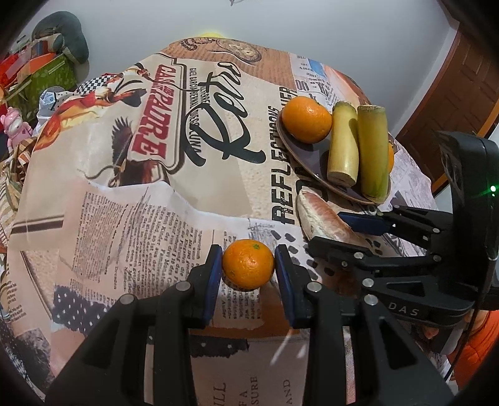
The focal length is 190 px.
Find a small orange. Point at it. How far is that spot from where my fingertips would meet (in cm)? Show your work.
Where the fingertips would meet: at (250, 251), depth ≈ 13.1 cm
Small orange: at (246, 259), depth ≈ 10.7 cm
Forward = object depth - fingertip depth = 10.7 - 13.1 = -2.4 cm
Right of the fingertips ≈ -0.2 cm
Down from the fingertips ≈ -0.1 cm
Distance = √(forward² + right² + down²) = √((-2.4)² + (-0.2)² + (-0.1)²) = 2.4 cm
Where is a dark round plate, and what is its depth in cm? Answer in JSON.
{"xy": [312, 157], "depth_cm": 23.4}
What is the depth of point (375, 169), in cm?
18.2
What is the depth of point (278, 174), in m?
0.20
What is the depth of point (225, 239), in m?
0.15
